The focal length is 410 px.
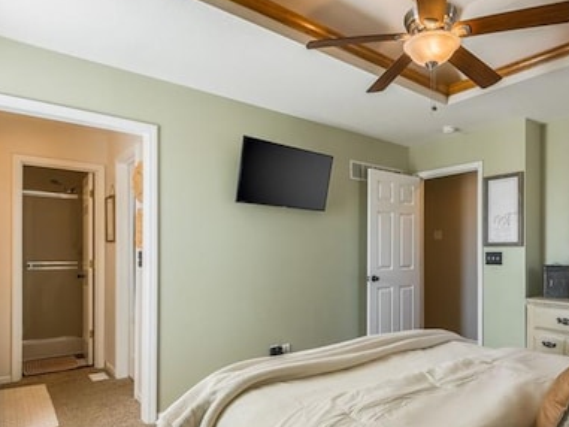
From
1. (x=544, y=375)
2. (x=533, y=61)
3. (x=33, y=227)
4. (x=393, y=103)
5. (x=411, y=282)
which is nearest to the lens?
(x=544, y=375)

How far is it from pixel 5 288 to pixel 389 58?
3.94 metres

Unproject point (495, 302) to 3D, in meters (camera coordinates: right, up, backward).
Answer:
(1.98, -0.83, -3.56)

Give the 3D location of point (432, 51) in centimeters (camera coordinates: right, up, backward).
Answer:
(66, 71, -181)

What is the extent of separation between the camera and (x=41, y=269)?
5440mm

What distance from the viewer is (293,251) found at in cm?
374

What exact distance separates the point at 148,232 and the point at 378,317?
222cm

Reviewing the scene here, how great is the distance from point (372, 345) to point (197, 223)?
5.89 feet

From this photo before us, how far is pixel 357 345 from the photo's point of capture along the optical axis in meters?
1.94

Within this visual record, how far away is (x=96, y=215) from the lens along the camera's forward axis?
4734mm

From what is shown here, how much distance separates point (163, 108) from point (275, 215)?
117cm

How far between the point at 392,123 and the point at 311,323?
6.59 ft

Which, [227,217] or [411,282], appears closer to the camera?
[227,217]

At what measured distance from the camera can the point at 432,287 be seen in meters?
5.37

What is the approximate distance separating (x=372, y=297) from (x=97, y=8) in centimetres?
302

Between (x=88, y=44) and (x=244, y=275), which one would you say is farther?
(x=244, y=275)

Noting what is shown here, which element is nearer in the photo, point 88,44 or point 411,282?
point 88,44

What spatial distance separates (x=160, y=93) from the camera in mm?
3239

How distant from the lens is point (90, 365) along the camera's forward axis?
4.66 metres

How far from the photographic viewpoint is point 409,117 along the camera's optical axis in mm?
3649

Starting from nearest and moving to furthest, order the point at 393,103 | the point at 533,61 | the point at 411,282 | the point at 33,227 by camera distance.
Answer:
the point at 533,61, the point at 393,103, the point at 411,282, the point at 33,227

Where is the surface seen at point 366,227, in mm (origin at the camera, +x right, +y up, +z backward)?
(853, -150, -4124)

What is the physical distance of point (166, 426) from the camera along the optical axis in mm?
1521
